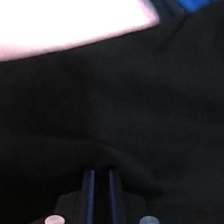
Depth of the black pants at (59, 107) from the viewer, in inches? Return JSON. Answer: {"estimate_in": 6.2}
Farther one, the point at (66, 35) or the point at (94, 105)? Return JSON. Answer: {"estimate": "point at (66, 35)"}
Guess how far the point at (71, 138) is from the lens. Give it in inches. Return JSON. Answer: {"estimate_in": 6.0}
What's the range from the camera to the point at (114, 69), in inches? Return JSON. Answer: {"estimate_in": 6.8}
